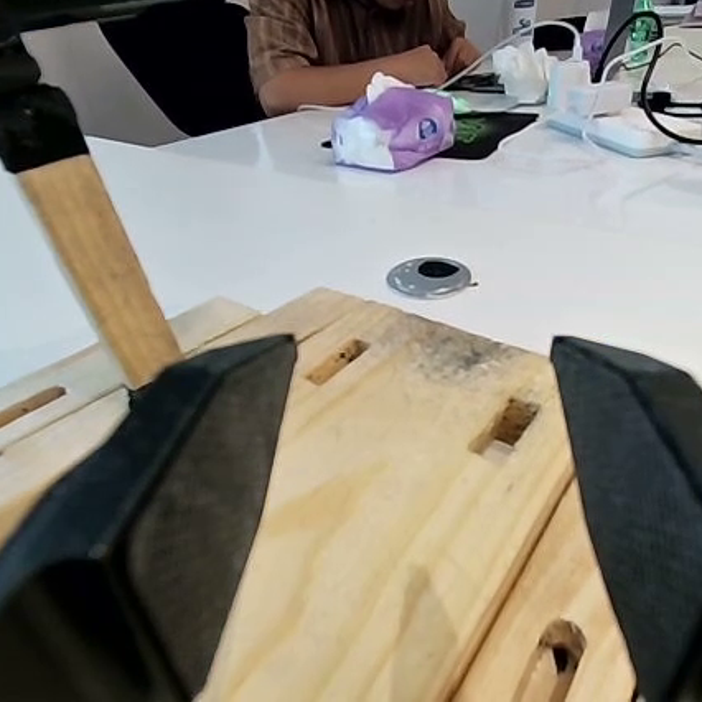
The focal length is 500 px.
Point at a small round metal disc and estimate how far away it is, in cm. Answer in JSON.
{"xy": [425, 277], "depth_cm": 34.3}
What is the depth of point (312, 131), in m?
0.79
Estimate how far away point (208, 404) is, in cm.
6.9
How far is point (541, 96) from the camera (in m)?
0.85
